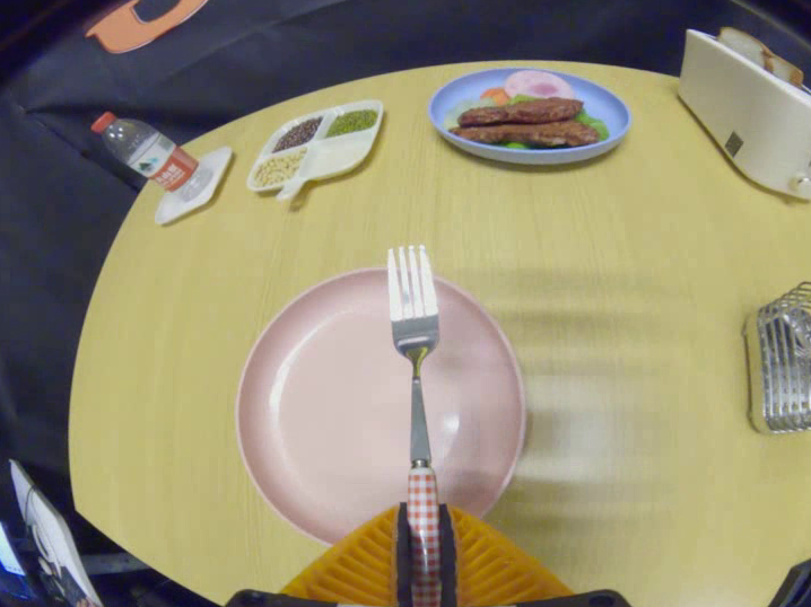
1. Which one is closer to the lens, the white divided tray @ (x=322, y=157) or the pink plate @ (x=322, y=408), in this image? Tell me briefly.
the pink plate
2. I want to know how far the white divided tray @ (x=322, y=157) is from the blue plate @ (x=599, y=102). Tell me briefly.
That's roughly 30.9 centimetres.
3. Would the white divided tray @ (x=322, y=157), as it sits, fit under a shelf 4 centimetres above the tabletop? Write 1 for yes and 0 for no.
1
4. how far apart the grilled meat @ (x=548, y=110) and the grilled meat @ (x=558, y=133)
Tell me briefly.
It's about 4.3 centimetres.
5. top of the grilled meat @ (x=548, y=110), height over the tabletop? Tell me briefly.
It reaches 4.0 centimetres.
